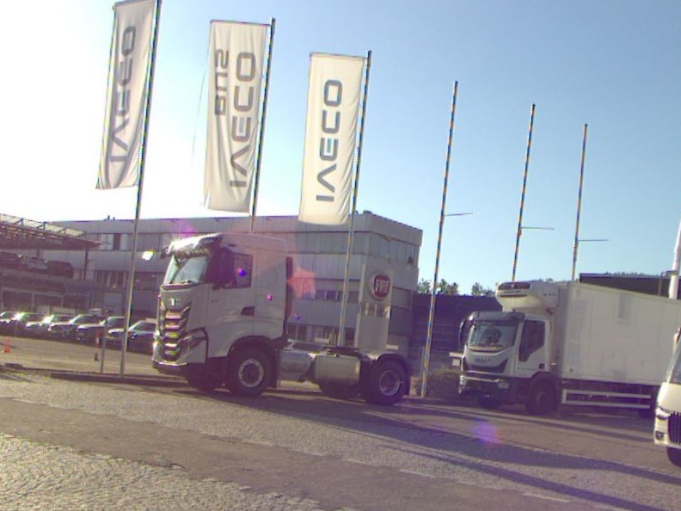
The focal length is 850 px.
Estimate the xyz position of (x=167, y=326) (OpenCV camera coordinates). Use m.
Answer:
(-3.87, 1.53, 19.01)

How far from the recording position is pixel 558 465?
11501 millimetres

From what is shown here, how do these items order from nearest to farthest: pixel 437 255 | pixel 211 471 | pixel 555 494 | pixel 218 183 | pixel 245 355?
pixel 211 471, pixel 555 494, pixel 245 355, pixel 218 183, pixel 437 255

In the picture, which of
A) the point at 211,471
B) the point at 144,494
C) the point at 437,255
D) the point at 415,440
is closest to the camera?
the point at 144,494

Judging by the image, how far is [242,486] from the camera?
25.0 feet

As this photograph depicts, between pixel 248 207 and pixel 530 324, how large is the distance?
27.8 ft

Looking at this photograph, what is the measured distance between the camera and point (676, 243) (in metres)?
33.5

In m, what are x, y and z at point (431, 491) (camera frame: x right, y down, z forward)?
(0.90, 2.24, 8.18)

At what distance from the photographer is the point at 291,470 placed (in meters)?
8.74

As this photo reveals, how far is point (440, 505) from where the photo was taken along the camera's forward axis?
7.60 metres

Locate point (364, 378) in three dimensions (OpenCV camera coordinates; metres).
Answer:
(0.58, 2.85, 20.23)

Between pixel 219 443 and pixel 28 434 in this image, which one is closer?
pixel 28 434

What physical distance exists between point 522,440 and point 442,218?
11408mm

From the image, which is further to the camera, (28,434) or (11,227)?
(11,227)

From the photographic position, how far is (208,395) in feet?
60.8

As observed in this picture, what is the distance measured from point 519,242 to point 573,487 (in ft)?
57.8

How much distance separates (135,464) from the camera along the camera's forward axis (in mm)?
8297

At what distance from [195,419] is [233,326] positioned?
5.52 m

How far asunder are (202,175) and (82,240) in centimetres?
5569

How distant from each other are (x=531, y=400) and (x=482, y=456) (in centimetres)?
1191

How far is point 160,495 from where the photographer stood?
6915 mm

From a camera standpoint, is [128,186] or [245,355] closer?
[245,355]

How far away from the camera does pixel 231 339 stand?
1809 centimetres
